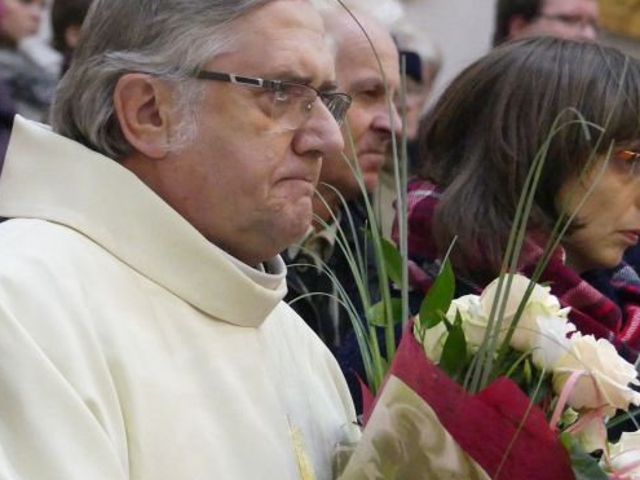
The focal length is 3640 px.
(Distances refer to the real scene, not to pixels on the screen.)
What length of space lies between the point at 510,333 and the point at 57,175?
2.40ft

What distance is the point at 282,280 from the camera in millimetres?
5876

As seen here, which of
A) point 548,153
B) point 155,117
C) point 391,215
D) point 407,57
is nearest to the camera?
point 155,117

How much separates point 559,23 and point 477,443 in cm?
667

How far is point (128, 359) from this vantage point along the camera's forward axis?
515 centimetres

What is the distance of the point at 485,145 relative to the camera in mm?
7142

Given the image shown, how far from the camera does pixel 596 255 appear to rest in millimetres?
7136

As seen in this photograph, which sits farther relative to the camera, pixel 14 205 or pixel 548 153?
pixel 548 153

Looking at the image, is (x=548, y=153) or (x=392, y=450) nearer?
(x=392, y=450)

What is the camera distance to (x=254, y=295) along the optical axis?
5.70 metres

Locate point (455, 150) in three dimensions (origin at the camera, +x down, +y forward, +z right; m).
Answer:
(-0.18, 7.33, 0.27)

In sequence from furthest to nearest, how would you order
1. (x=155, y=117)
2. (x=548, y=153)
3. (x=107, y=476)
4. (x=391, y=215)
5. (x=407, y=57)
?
1. (x=407, y=57)
2. (x=391, y=215)
3. (x=548, y=153)
4. (x=155, y=117)
5. (x=107, y=476)

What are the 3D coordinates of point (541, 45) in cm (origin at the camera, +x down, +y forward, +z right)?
(-39, 729, 44)

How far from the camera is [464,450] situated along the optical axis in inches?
200

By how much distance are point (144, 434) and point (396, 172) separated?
554 mm

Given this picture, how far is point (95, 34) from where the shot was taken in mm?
5792

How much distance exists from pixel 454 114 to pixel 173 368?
6.73ft

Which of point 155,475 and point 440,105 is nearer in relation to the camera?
point 155,475

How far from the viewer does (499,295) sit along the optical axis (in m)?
5.28

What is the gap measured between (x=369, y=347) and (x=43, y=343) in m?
0.95

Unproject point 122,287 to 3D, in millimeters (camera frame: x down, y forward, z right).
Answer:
(71, 5366, -292)

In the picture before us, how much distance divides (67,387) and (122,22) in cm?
101

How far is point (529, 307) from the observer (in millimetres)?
5330
